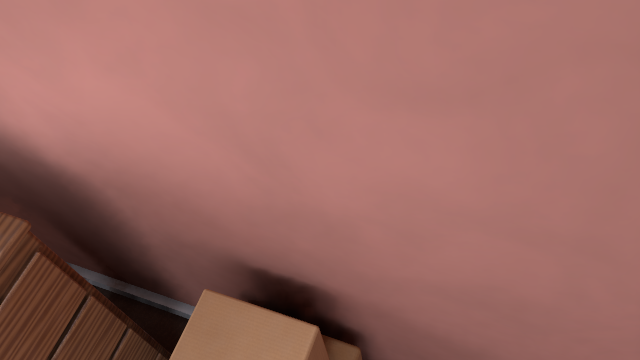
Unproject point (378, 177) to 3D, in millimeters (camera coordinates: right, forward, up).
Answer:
(110, 1073, 5)

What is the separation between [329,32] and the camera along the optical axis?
0.80m

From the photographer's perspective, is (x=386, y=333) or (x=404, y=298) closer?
(x=404, y=298)

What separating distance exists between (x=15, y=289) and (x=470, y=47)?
121.9 cm

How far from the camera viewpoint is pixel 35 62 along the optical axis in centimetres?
118.2

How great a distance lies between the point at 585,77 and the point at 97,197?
1.47 metres

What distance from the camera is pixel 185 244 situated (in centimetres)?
183.3

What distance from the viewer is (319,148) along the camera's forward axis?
1.06 meters

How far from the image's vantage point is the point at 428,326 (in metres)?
1.65

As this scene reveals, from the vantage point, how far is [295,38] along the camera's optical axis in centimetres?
83.6

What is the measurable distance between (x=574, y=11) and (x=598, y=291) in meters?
0.70

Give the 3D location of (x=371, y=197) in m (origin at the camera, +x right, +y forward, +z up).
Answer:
(0.103, 1.145, -0.035)

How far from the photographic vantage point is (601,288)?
3.664ft

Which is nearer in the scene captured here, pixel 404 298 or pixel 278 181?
pixel 278 181

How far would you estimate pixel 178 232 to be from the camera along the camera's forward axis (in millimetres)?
1759

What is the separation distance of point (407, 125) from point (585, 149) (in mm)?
261

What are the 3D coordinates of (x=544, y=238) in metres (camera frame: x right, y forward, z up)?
(0.408, 1.041, -0.106)

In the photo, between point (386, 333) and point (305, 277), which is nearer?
point (305, 277)

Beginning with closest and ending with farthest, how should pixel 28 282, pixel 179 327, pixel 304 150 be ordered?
pixel 304 150 → pixel 28 282 → pixel 179 327

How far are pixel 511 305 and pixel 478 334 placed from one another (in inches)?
10.43

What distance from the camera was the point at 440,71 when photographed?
0.79m

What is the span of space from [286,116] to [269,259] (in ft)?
2.43

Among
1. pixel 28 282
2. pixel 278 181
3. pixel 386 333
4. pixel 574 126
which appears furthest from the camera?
pixel 386 333
